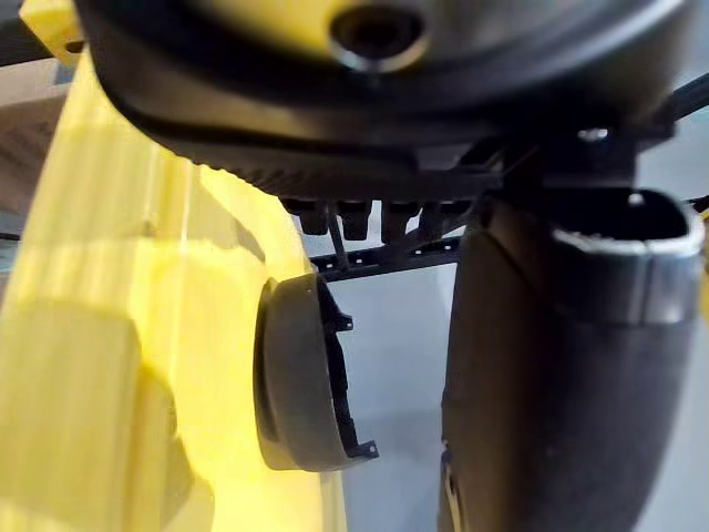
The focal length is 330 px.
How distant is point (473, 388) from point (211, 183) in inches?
5.63

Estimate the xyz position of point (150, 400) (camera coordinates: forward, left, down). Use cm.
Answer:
(10.1, 6.7, 3.6)

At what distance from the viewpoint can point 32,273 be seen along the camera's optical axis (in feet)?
0.342

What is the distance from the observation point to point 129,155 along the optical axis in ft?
0.407

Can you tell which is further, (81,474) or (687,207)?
(81,474)

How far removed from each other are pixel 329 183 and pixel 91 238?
94 millimetres

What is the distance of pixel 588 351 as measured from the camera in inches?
1.59

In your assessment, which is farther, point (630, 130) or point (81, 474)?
point (81, 474)

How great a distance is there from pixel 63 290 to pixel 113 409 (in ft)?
0.138

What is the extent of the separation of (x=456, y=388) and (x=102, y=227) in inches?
4.86

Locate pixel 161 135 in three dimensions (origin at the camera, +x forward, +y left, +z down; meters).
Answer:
(0.053, 0.034, -0.024)

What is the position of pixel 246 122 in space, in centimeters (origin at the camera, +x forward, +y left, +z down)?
(4.8, 1.8, -2.3)

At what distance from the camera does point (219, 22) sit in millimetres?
39

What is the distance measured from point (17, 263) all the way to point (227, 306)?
0.238 feet

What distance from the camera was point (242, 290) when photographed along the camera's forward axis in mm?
178

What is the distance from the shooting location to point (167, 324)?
0.370 ft

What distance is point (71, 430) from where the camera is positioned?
0.089 m

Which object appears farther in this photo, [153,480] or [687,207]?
[153,480]

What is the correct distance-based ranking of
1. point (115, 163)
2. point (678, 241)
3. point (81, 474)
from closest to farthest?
point (678, 241) → point (81, 474) → point (115, 163)

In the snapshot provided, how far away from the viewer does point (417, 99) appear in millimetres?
43

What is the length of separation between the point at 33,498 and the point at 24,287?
0.061 meters

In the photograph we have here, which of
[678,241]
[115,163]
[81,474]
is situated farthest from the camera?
[115,163]

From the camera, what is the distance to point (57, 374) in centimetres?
9.4
